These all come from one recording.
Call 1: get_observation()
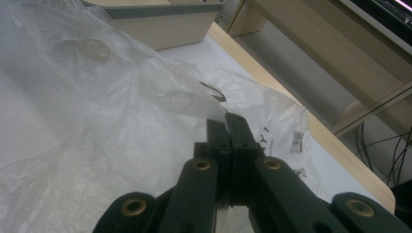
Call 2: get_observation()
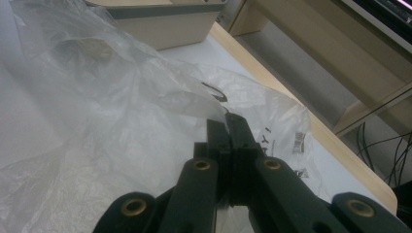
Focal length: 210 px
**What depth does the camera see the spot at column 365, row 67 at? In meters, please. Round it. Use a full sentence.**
The distance between the lens and the spot at column 365, row 67 is 1.28 metres.

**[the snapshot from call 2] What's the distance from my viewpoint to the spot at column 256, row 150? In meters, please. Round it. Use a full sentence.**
The range from the camera to the spot at column 256, row 150 is 0.08 metres.

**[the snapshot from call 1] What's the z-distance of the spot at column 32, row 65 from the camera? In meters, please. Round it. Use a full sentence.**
The distance from the camera to the spot at column 32, row 65 is 0.26 metres.

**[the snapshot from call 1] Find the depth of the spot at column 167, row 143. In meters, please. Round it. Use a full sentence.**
The camera's distance to the spot at column 167, row 143 comes out to 0.27 metres.

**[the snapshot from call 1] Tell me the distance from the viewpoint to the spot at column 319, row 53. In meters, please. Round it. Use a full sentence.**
Along the camera's viewing axis, the spot at column 319, row 53 is 1.42 metres out.

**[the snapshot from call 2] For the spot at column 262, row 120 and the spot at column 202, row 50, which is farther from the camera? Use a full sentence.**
Comparing the spot at column 202, row 50 and the spot at column 262, row 120, the more distant object is the spot at column 202, row 50.

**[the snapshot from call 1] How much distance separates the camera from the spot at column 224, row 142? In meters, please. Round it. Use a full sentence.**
Looking through the camera, the spot at column 224, row 142 is about 0.09 metres away.

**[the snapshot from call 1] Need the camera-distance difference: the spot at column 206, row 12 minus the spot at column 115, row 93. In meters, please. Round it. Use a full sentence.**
With the spot at column 115, row 93 set to zero depth, the spot at column 206, row 12 sits at 0.09 metres.

